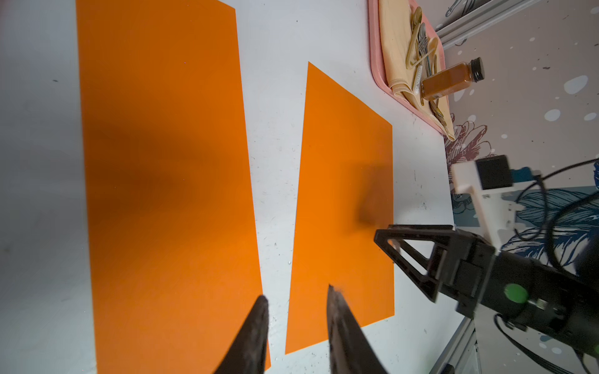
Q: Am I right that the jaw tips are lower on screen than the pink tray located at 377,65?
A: yes
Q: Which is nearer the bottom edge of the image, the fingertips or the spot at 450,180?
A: the fingertips
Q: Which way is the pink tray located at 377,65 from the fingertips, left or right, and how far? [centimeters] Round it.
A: right by 13
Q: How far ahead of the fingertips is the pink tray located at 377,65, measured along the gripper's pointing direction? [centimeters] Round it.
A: 34
